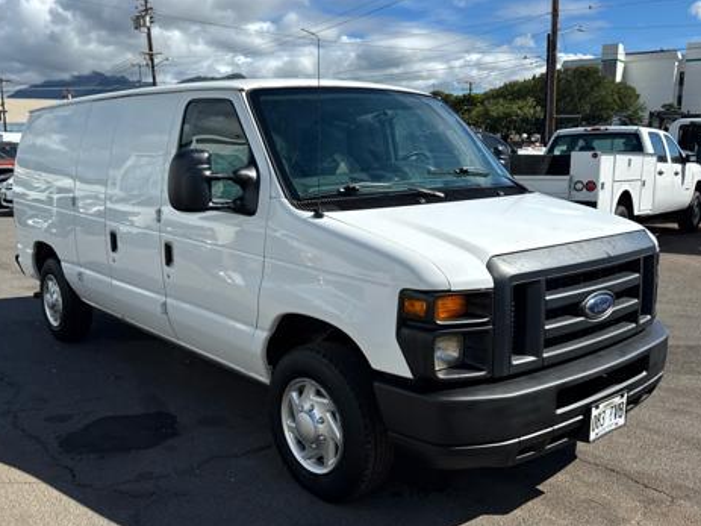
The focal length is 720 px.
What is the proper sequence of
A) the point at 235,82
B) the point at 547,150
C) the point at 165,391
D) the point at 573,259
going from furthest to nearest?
the point at 547,150 → the point at 165,391 → the point at 235,82 → the point at 573,259

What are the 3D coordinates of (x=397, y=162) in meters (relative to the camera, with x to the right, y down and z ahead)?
(0.27, -0.58, 4.22)

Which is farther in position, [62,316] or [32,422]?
[62,316]

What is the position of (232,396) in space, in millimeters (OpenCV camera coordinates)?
(-873, 984, 5226)

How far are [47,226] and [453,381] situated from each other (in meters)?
4.62

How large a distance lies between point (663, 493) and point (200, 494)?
244 cm

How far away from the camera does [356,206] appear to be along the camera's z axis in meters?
3.68

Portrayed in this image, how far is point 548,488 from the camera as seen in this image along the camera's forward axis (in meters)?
3.91

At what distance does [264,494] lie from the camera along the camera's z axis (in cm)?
378

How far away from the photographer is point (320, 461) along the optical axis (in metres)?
3.74

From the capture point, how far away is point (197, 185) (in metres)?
3.61

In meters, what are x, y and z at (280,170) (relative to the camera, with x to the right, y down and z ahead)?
(-0.37, -0.49, 3.77)

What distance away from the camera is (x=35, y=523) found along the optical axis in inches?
135

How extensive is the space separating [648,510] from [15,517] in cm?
319

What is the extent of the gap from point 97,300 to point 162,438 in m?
1.69

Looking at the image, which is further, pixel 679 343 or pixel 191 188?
pixel 679 343

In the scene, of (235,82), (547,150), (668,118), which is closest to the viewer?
(235,82)

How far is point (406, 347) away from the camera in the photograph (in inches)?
121

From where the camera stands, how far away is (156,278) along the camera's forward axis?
473 centimetres

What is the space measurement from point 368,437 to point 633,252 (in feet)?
5.46

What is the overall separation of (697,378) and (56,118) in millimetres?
5783

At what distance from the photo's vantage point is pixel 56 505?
3.62 m

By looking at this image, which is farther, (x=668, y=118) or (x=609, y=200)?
(x=668, y=118)
